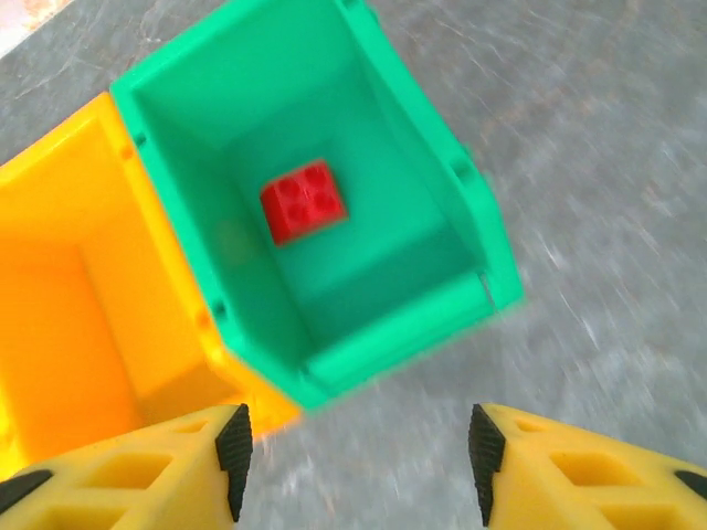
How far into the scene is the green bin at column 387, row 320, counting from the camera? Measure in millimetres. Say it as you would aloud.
one hundred ninety-nine millimetres
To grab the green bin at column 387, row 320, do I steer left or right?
right
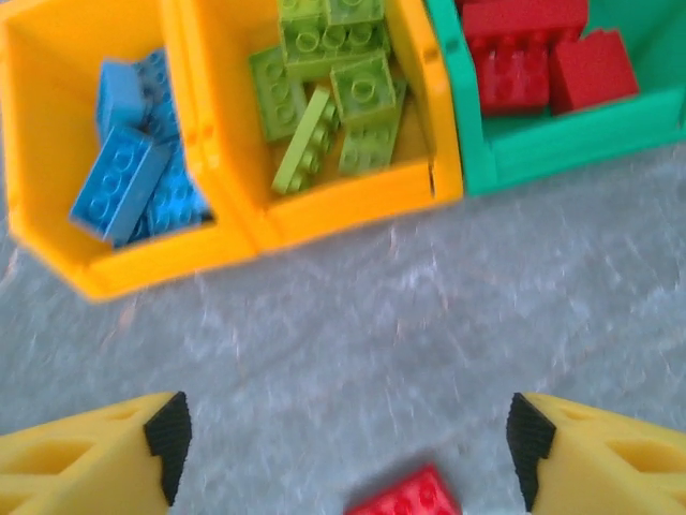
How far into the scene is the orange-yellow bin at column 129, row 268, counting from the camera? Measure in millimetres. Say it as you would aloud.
two hundred fifty-three millimetres
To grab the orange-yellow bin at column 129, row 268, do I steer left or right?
left
